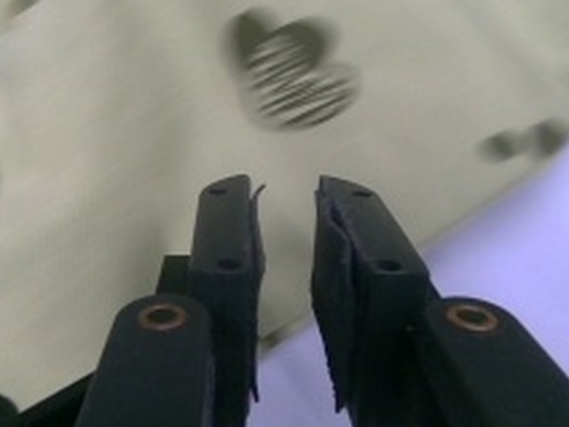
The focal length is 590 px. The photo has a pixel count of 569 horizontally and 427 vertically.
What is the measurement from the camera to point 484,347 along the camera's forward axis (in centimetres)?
6.7

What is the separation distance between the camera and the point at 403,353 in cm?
7.8

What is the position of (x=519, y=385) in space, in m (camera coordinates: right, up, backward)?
(0.024, -0.018, -0.062)

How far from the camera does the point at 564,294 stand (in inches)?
5.79

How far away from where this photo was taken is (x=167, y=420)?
0.182ft

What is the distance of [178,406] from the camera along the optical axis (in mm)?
57

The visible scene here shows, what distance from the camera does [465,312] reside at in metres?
0.075

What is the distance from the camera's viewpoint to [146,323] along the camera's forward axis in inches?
2.71

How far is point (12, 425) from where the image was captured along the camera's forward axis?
0.058 metres

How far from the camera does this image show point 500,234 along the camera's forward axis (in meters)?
0.142
